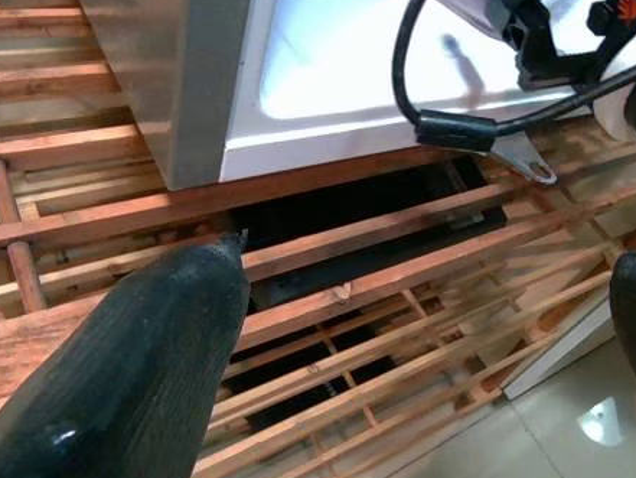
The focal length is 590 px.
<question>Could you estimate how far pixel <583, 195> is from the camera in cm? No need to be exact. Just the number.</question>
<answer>37</answer>
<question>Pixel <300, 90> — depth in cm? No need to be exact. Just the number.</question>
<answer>26</answer>
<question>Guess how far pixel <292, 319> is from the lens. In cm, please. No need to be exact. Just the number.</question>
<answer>25</answer>
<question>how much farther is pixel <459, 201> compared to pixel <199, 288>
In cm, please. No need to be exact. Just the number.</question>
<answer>23</answer>
